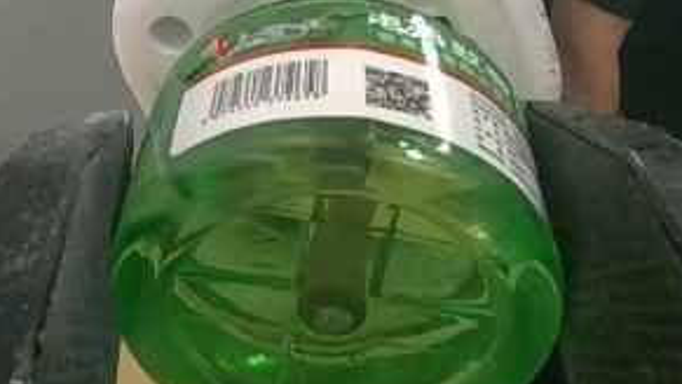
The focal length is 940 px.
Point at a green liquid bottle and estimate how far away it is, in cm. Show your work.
Location: (338, 270)
Opposite edges: (113, 277), (532, 177)
Apparent size = sqrt((532 - 113)^2 + (277 - 177)^2) = 431 px
Actual size: about 3.8 cm
Depth = focal length * actual size / apparent size = 940 * 3.8 / 431 = 8.3 cm
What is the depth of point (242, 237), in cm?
8.1
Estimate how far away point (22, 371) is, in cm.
6.1
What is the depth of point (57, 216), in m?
0.07
